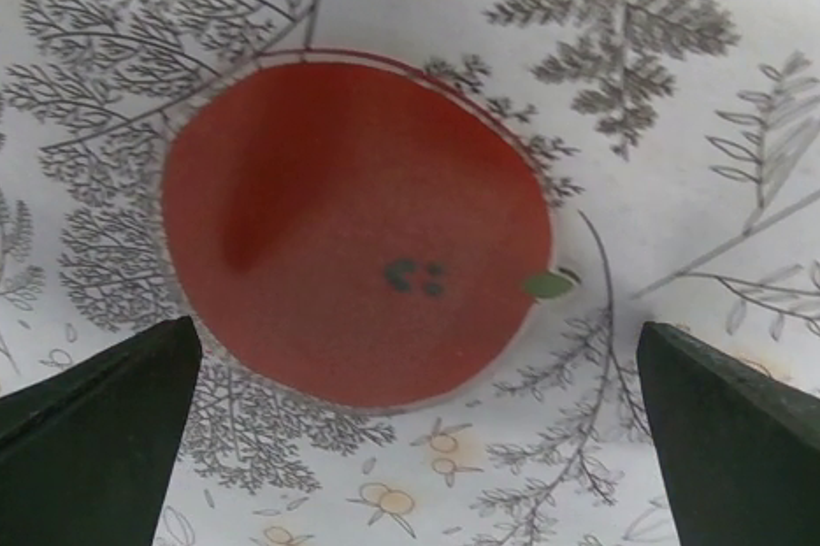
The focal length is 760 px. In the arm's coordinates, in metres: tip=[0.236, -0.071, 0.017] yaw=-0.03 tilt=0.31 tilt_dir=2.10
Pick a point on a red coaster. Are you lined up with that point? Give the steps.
Red coaster: at (359, 229)
Spot straight below the gripper: (423, 310)
Error right in the image ≈ -0.013 m
Error up in the image ≈ 0.019 m
Image right, in the arm's axes = (cos(yaw), sin(yaw)) = (cos(-0.03), sin(-0.03)) = (1.000, -0.030)
Image up, in the arm's axes = (-sin(yaw), cos(yaw)) = (0.030, 1.000)
Move = error right × image right + error up × image up = -0.013 × (1.000, -0.030) + 0.019 × (0.030, 1.000) = (-0.012, 0.019) m
New position = tip + move = (0.236, -0.071) + (-0.012, 0.019) = (0.224, -0.052) m
Distance to move = √((-0.012)² + 0.019²) = 0.022 m
Lined up (within 0.02 m)? 0.022 ≥ 0.02, so no
